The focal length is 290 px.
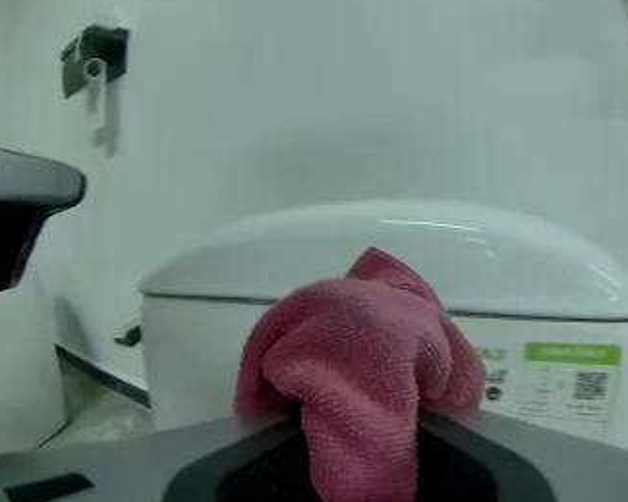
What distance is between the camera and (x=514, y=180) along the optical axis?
337 millimetres

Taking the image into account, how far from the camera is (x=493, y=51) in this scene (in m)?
0.306

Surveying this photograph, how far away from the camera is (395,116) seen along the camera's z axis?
38.9 centimetres

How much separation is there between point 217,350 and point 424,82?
41.2 cm

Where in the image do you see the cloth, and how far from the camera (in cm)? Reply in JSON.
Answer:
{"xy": [352, 402], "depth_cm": 7.7}

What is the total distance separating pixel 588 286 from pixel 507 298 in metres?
0.046

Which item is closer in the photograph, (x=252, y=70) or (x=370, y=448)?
(x=370, y=448)

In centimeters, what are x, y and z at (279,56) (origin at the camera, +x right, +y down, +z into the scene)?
(-6.7, -32.2, 43.9)

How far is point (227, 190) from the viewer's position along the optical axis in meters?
0.544

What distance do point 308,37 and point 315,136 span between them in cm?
16.5

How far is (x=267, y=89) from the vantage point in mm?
462

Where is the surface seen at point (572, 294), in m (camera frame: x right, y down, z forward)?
(0.130, 0.023, 0.112)

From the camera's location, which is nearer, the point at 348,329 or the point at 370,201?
the point at 348,329

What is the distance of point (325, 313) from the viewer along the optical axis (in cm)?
9.3

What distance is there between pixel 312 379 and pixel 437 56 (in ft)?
1.445

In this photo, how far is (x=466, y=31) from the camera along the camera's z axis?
0.315 metres

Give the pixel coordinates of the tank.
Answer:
(455, 251)

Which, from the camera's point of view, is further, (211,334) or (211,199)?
(211,199)

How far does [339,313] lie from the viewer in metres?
0.090
